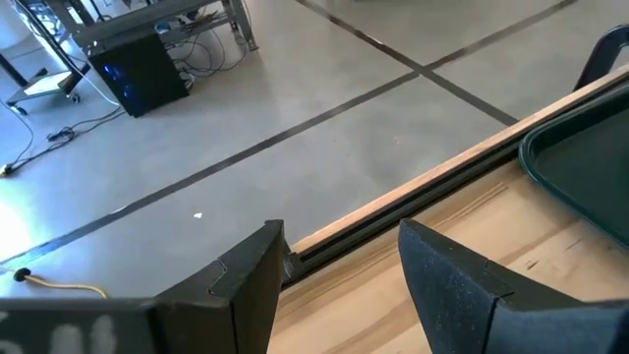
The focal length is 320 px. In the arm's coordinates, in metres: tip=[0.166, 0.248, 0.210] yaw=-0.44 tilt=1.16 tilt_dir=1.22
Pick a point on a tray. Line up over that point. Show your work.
Tray: at (590, 147)
Going straight down, the gripper lands: below the picture
Gap right in the picture: about 0.282 m
Gap up in the picture: about 0.231 m
Picture right, in the arm's axes = (cos(yaw), sin(yaw)) = (cos(-0.44), sin(-0.44)) = (0.905, -0.426)
Picture up, in the arm's axes = (-sin(yaw), cos(yaw)) = (0.426, 0.905)
Move = gap right * picture right + gap up * picture up = 0.282 * (0.905, -0.426) + 0.231 * (0.426, 0.905) = (0.354, 0.089) m
Goal = tip + move = (0.166, 0.248) + (0.354, 0.089) = (0.520, 0.337) m
Distance to move = sqrt(0.354^2 + 0.089^2) = 0.365 m
Lined up before moving (within 0.02 m)? 0.365 >= 0.02, so no
